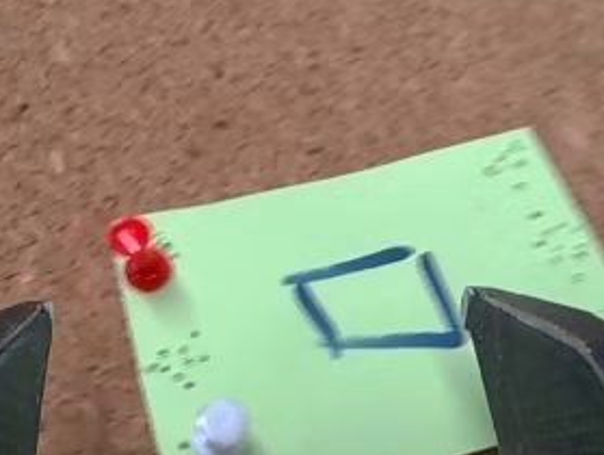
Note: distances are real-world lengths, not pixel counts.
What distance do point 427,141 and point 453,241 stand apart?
2.1 cm

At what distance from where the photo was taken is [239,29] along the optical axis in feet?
0.550

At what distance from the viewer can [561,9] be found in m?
0.182

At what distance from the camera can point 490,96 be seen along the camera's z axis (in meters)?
0.167

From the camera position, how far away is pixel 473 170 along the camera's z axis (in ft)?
0.513

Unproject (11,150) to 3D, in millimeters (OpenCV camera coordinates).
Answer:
(-51, -14, 145)

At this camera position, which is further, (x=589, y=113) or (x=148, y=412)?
(x=589, y=113)

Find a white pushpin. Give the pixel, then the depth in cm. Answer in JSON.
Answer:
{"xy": [217, 436], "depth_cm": 12.0}

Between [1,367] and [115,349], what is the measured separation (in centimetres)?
4.7

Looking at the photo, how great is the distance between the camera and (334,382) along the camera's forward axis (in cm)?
13.1

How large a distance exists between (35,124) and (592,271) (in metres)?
0.099

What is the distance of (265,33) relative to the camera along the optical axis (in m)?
0.168

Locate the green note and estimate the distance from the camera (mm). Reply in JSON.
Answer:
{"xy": [375, 332], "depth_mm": 137}

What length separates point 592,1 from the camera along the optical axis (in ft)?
0.607

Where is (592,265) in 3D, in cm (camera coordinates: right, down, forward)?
(4.8, 0.6, 14.9)

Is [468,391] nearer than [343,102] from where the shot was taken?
Yes

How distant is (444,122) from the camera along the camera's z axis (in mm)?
162

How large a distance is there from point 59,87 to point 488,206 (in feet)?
0.262

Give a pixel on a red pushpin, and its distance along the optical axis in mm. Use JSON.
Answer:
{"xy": [141, 254], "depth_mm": 133}

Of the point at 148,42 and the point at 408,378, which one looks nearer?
the point at 408,378
